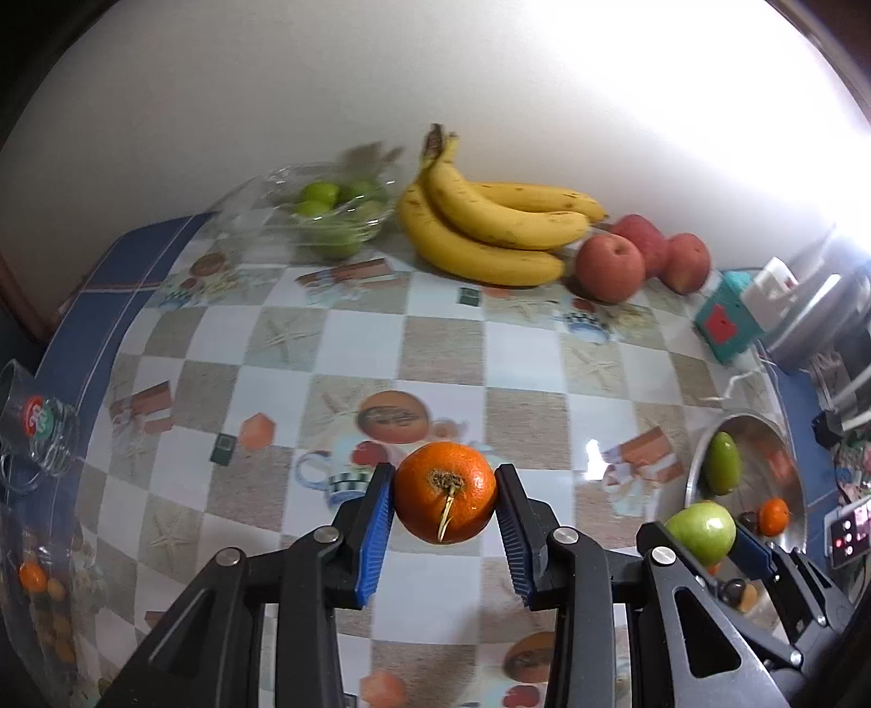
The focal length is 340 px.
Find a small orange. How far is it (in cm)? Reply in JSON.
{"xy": [446, 482], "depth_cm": 10.0}
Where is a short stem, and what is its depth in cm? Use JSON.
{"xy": [442, 524], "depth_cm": 9.5}
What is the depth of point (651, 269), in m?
0.319
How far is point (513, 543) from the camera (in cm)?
8.2
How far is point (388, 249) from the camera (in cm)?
32.8
